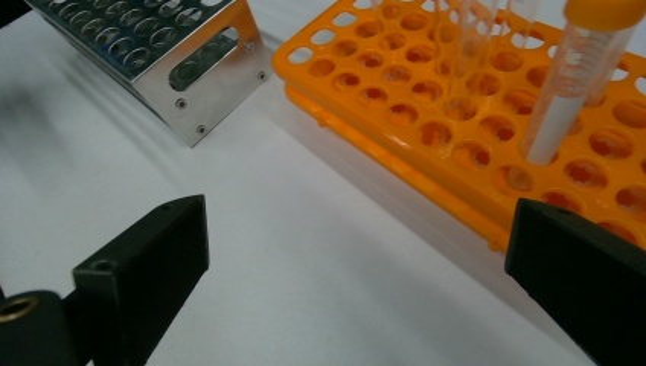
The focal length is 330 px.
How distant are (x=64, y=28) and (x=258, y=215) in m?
0.221

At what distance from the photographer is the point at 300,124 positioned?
0.862 ft

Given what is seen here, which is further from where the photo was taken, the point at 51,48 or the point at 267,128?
the point at 51,48

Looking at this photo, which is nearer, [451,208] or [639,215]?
[639,215]

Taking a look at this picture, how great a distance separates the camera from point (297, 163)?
0.804 feet

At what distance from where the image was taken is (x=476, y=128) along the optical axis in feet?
0.571

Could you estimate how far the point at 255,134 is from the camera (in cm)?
26.7

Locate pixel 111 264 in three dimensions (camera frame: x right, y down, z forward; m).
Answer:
(-0.038, 0.015, 0.060)

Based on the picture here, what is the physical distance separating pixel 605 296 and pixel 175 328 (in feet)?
0.696

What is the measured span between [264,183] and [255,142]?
40 millimetres

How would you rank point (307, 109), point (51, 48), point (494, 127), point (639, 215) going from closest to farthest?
point (639, 215), point (494, 127), point (307, 109), point (51, 48)

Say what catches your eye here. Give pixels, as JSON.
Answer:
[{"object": "orange cap", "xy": [604, 12]}]

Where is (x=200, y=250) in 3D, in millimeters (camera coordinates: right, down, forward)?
(-32, 18, 87)

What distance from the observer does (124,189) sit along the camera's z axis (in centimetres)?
26.7

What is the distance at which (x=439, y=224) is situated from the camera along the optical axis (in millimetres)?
201

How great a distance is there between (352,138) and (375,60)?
0.177ft

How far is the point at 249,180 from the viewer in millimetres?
246

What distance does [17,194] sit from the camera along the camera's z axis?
0.947 ft
